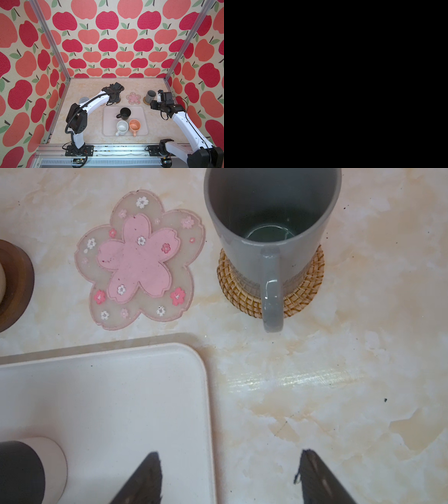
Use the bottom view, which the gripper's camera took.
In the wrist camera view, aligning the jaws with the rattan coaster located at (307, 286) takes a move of 3.1 inches to the right and 0.1 inches up.
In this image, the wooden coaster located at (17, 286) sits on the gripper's left.
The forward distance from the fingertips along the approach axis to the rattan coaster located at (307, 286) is 6.8 inches.
